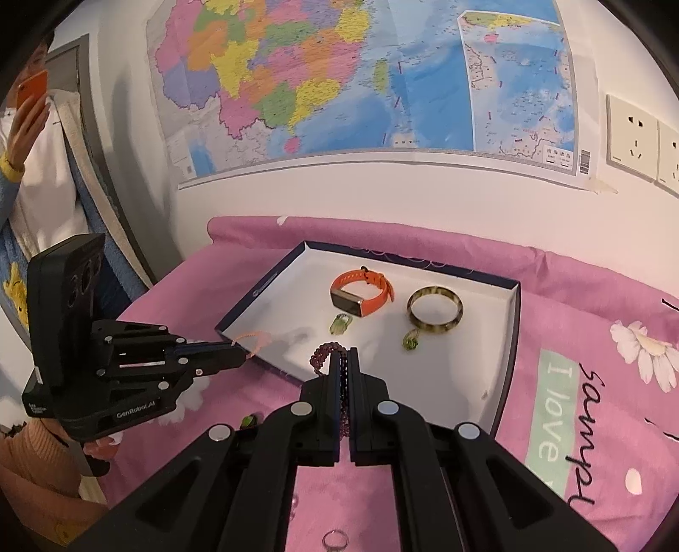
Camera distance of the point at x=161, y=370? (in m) about 0.131 m
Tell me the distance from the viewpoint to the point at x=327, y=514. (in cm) about 14.1 cm
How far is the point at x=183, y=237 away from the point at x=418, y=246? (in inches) about 32.6 in
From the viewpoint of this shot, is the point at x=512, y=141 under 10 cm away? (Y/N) N
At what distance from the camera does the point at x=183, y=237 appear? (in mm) about 806 mm
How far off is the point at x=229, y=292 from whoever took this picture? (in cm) about 38.3 cm
